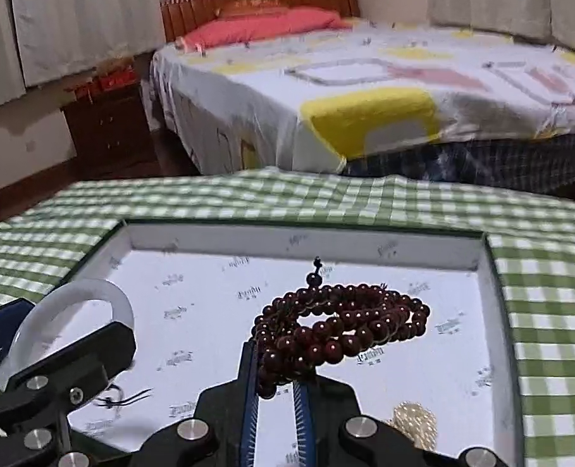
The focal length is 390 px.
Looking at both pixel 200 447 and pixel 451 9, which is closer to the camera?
pixel 200 447

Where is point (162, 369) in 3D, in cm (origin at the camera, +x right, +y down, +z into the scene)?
(-8.3, 9.1, 23.9)

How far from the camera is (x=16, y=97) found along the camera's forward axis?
5.957 ft

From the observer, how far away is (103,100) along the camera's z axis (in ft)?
6.139

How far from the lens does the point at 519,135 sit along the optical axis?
62.9cm

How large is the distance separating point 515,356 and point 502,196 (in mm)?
310

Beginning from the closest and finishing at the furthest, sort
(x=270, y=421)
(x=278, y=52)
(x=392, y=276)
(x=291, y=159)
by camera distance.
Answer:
(x=270, y=421)
(x=392, y=276)
(x=291, y=159)
(x=278, y=52)

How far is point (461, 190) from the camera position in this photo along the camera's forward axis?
0.443 metres

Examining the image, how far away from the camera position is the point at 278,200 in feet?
1.450

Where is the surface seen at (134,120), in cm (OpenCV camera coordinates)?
(-85.5, -64.8, 200.7)

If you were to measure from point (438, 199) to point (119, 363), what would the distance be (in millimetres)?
396

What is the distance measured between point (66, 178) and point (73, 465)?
8.067 feet

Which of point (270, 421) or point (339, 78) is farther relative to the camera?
point (339, 78)

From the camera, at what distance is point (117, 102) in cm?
191.4

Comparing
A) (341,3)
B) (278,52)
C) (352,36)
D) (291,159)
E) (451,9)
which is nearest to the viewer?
(291,159)

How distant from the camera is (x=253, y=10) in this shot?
1.958 metres

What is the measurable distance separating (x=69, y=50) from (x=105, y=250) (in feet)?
7.285

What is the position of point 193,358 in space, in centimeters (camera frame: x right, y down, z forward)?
(-6.3, 8.4, 24.6)

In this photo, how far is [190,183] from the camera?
1.639 ft

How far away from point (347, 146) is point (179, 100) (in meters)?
1.064

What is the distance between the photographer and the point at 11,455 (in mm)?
58

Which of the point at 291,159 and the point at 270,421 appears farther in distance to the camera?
the point at 291,159

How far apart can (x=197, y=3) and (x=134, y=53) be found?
511mm
